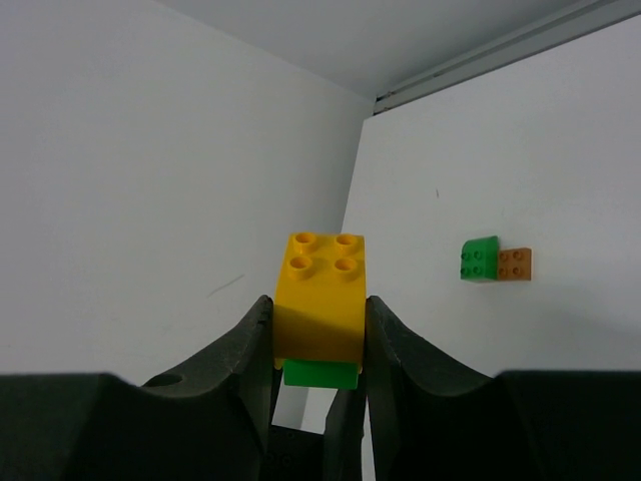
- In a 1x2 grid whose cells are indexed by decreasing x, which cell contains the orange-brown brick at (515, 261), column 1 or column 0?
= column 0
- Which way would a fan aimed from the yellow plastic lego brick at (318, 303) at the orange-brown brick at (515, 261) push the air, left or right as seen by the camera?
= right
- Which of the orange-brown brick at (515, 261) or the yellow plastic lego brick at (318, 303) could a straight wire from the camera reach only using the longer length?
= the orange-brown brick
